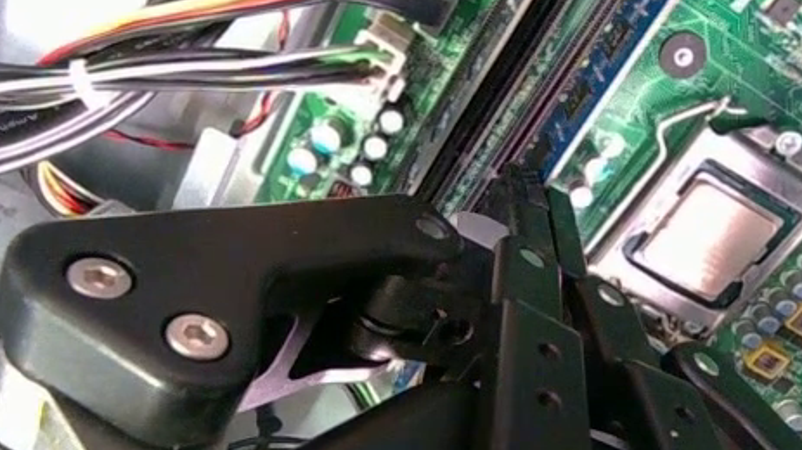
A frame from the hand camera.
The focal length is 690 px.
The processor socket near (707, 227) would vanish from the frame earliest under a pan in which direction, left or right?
left
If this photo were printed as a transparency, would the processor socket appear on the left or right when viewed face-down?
left
